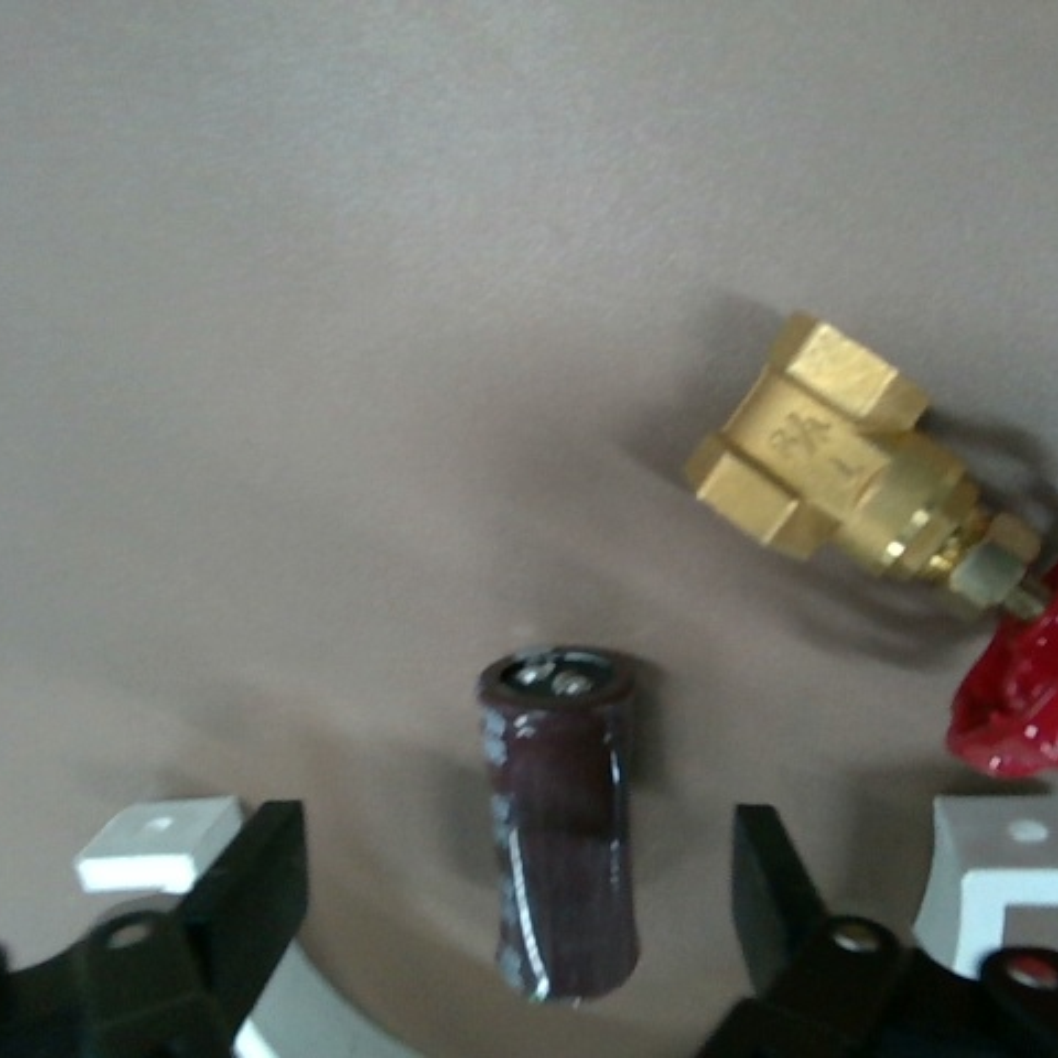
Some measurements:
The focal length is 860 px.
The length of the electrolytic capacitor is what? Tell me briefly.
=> Probably 66 millimeters.
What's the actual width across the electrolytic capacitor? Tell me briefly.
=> About 25 millimeters.
